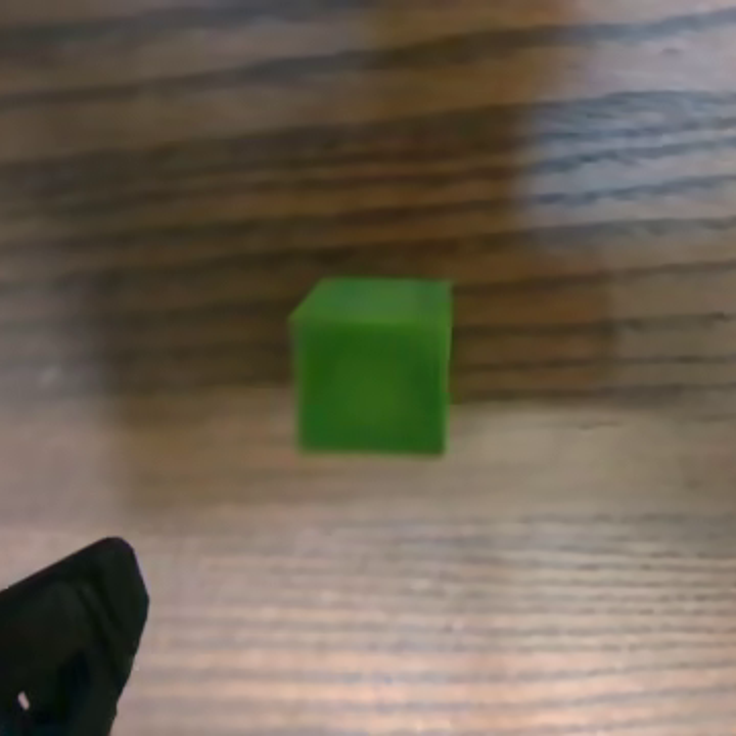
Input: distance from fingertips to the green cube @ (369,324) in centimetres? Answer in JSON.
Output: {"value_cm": 4.4}
